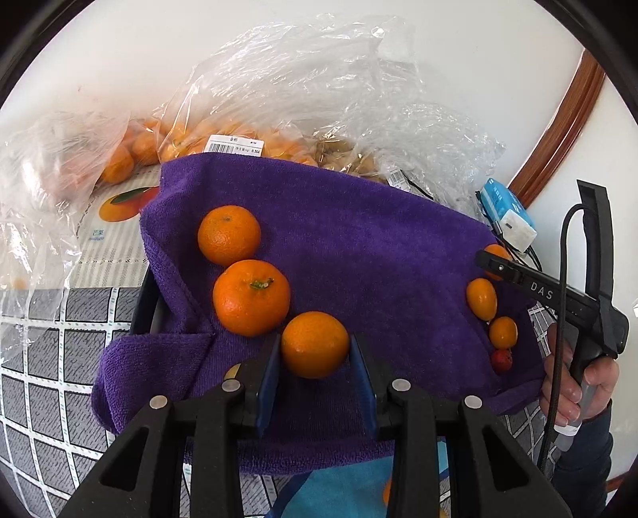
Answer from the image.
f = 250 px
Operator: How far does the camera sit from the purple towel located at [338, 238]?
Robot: 200 mm
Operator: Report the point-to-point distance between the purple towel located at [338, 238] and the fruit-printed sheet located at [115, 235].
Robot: 186 mm
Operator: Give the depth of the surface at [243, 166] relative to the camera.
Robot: 176 mm
